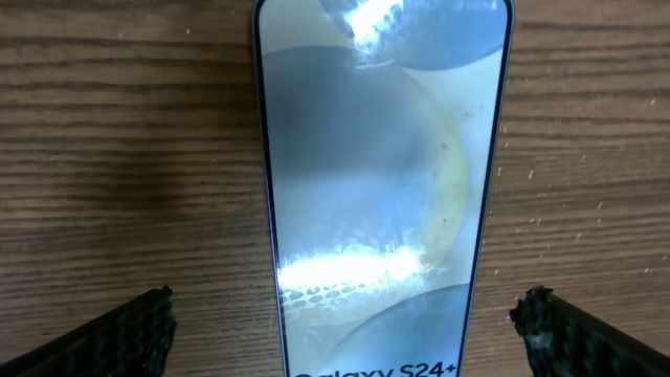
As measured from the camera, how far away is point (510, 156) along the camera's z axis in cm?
12.4

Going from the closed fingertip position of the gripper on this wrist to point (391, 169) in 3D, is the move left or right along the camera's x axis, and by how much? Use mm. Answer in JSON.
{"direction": "right", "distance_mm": 20}

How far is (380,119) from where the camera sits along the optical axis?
0.11 meters

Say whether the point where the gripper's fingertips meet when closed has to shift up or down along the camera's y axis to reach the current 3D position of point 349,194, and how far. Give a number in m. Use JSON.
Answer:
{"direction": "up", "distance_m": 0.032}

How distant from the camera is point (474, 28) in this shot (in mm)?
106

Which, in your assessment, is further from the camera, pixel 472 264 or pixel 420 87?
pixel 472 264

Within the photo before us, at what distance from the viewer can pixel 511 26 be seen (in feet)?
0.35

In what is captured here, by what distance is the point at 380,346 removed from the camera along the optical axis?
143mm

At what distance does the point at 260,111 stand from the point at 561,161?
0.365 feet

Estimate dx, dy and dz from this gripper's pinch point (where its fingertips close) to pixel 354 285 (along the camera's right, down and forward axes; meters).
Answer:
(0.008, 0.004, 0.038)

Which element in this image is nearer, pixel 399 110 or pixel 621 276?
pixel 399 110

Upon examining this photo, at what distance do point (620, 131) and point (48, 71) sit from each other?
0.19 metres

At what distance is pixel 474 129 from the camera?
0.386 ft

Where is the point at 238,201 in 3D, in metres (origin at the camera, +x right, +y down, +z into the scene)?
(-0.034, 0.004, 0.119)

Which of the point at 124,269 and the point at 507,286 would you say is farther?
the point at 507,286

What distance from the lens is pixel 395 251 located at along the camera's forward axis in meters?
0.13

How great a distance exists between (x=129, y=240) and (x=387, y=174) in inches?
3.73

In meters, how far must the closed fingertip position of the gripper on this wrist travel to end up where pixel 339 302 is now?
0.04

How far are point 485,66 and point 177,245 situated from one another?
0.12m

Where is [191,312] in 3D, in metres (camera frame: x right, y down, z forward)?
(-0.057, 0.049, 0.133)

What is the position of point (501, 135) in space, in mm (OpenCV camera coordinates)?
(59, -19, 120)

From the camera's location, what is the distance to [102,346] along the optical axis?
2.57 inches

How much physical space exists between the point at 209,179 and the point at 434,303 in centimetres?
10.1

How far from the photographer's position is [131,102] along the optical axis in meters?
0.10

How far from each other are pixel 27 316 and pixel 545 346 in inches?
6.88
